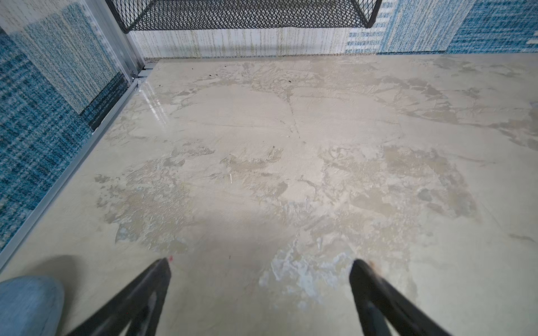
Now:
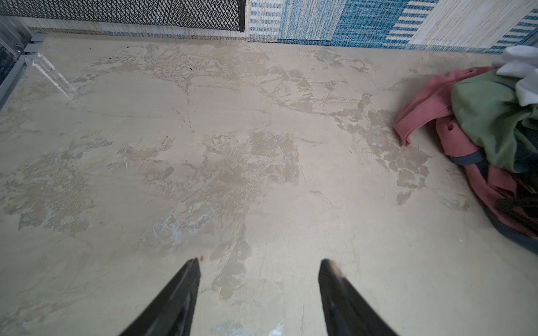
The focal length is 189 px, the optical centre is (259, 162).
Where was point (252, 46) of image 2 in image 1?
[353, 59]
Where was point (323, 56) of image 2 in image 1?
[447, 64]
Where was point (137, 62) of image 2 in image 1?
[235, 77]
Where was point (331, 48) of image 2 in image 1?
[453, 55]
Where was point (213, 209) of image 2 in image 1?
[353, 246]
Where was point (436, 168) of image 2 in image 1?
out of view
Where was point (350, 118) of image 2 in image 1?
[527, 131]
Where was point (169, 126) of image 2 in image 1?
[275, 136]
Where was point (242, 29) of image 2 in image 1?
[369, 25]
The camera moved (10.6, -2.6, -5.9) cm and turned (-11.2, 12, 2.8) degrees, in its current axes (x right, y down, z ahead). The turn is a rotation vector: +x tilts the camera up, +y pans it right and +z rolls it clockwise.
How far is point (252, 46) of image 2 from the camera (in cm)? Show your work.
In image 1: (353, 59)
Lens distortion: small, but non-square pixels can throw off triangulation
Estimated depth ≈ 39.4 cm
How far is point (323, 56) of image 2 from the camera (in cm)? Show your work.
In image 1: (447, 64)
Lens distortion: small, but non-square pixels can throw off triangulation
Estimated depth ≈ 40.6 cm
